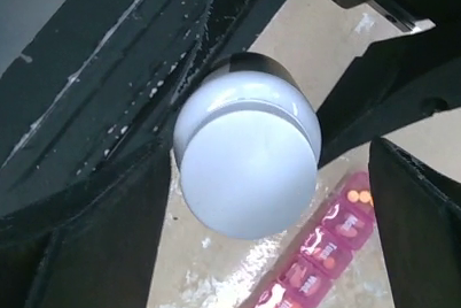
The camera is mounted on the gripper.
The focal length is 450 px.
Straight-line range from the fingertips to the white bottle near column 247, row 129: 2.7 cm.
